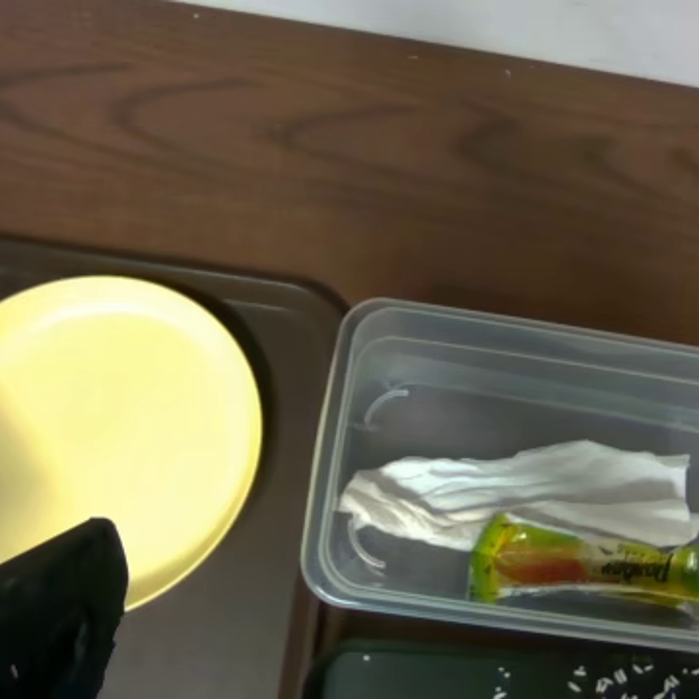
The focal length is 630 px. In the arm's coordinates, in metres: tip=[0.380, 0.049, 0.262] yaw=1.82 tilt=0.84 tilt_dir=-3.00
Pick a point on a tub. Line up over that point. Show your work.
Tub: at (647, 350)
Spot straight below the gripper: (377, 599)
Gap right in the image ≈ 0.122 m
Gap up in the image ≈ 0.109 m
Image right, in the arm's axes = (cos(yaw), sin(yaw)) = (cos(1.82), sin(1.82)) = (-0.247, 0.969)
Image up, in the arm's axes = (-sin(yaw), cos(yaw)) = (-0.969, -0.247)
Move = gap right × image right + gap up × image up = 0.122 × (-0.247, 0.969) + 0.109 × (-0.969, -0.247) = (-0.136, 0.091) m
New position = tip + move = (0.380, 0.049) + (-0.136, 0.091) = (0.244, 0.140) m
Length of the move = √((-0.136)² + 0.091²) = 0.164 m
Lined up before the move (within 0.02 m)? 0.164 ≥ 0.02, so no
